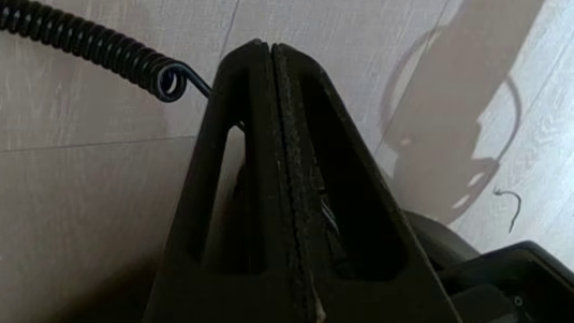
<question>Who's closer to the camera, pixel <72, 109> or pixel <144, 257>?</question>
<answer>Pixel <72, 109>.</answer>
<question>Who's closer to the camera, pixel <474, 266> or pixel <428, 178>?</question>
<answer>Pixel <474, 266>.</answer>
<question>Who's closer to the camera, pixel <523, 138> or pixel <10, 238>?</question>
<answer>Pixel <10, 238>.</answer>
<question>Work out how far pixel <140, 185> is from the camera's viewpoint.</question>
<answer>20.0 inches.</answer>
